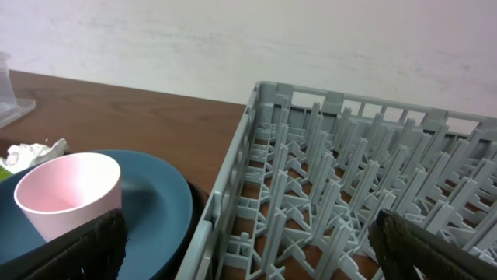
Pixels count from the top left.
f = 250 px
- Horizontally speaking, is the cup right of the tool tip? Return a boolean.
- false
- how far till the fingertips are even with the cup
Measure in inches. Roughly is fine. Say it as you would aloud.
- five inches
